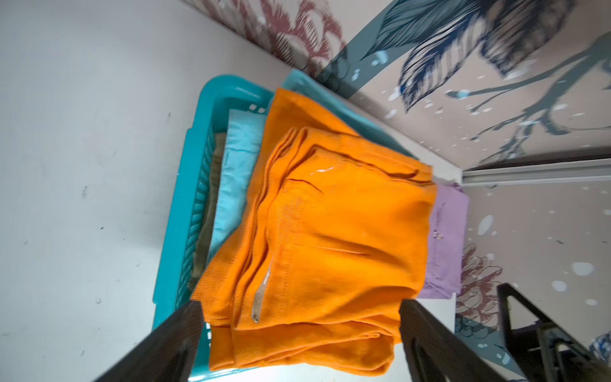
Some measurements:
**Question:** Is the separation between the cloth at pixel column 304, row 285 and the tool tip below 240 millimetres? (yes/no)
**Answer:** yes

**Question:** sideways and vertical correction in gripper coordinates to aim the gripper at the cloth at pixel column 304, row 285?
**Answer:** right 2 millimetres, then down 108 millimetres

